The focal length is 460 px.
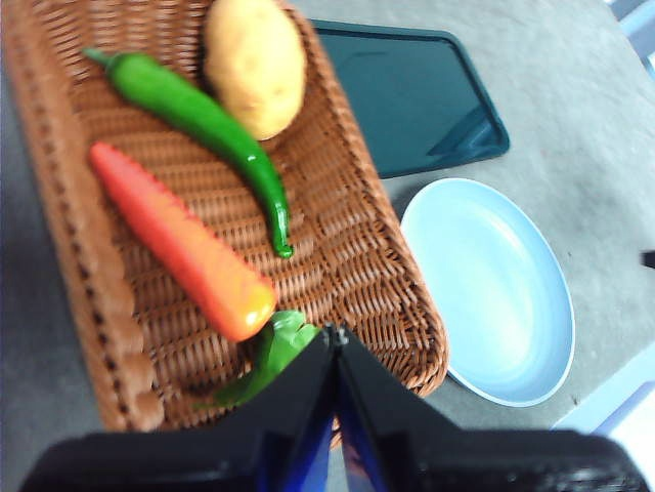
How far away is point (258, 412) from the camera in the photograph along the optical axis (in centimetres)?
8.4

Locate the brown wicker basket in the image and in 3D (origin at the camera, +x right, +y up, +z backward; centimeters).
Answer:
(72,235), at (-11.8, 0.5, -21.0)

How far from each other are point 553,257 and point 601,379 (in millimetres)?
121

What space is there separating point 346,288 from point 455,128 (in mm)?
252

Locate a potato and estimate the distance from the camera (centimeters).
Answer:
(256, 62), 29.1 centimeters

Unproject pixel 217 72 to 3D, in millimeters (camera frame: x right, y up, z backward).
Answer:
(-74, 109, -292)

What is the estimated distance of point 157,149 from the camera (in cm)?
29.9

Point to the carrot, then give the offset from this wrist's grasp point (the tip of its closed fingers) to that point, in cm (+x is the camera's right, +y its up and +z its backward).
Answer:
(173, 241), offset (-8.8, 3.0, -12.1)

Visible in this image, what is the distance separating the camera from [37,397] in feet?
0.756

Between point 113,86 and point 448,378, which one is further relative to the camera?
point 448,378

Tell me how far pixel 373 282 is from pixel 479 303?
13.6cm

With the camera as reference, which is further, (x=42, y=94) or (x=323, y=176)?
(x=323, y=176)

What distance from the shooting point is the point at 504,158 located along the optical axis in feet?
1.660

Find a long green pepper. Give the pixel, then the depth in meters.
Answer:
(209, 123), 0.291 meters

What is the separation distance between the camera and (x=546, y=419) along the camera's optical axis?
389mm

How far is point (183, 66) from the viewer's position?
32.6 centimetres

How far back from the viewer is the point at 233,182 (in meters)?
0.318

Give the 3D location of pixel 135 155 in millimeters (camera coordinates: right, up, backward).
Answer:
(-124, 57, -291)

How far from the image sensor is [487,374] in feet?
1.232

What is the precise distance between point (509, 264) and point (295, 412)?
392mm

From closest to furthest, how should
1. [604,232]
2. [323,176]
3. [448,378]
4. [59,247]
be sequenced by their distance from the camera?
[59,247] < [323,176] < [448,378] < [604,232]
